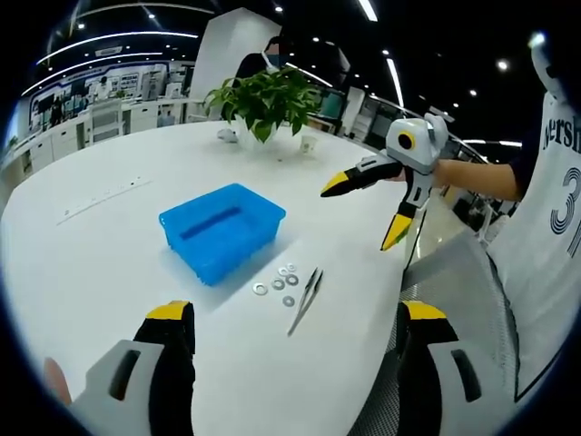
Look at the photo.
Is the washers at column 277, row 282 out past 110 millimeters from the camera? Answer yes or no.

Yes.

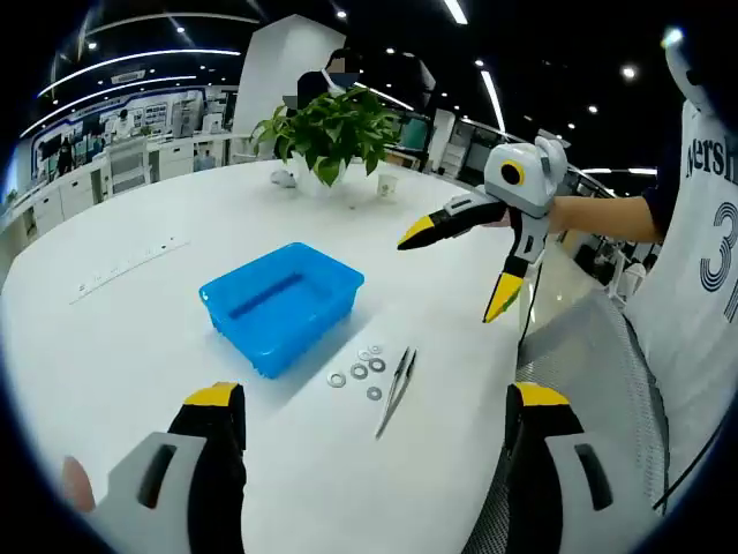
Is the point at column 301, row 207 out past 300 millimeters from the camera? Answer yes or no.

Yes.

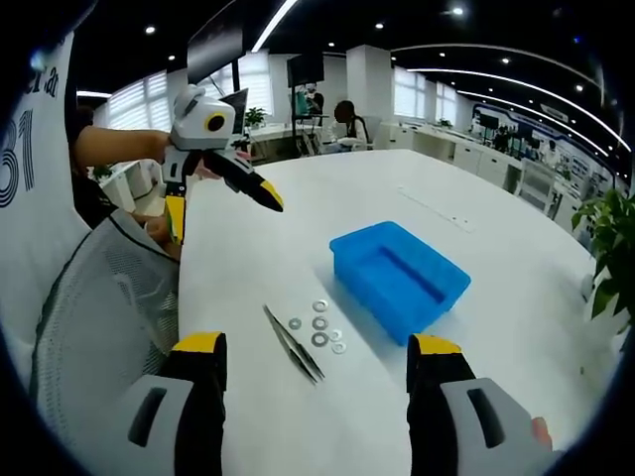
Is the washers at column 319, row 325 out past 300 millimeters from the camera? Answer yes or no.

No.

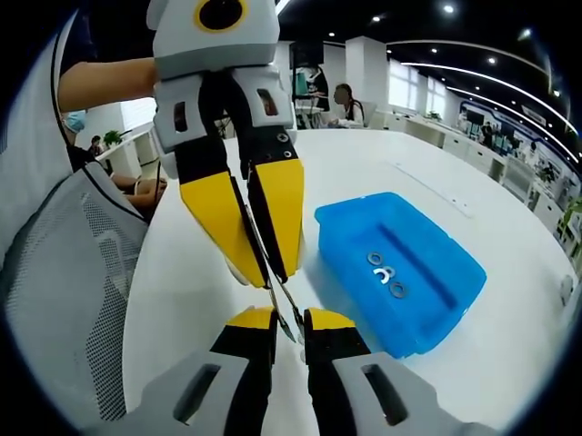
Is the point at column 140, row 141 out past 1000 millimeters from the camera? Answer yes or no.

Yes.

